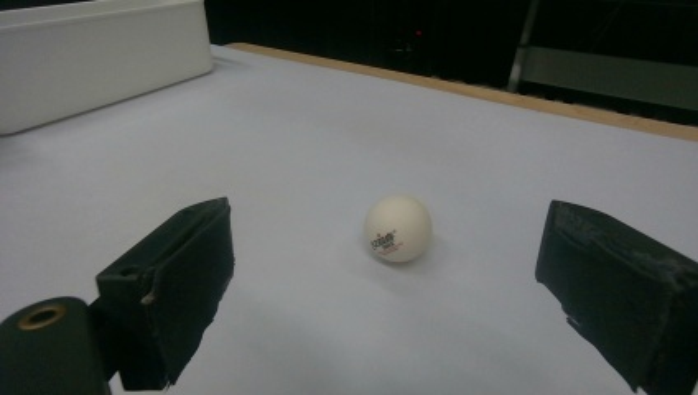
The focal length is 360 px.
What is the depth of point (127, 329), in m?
0.061
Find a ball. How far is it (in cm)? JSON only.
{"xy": [399, 227], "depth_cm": 19.6}
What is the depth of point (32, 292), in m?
0.204
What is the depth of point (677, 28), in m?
1.377
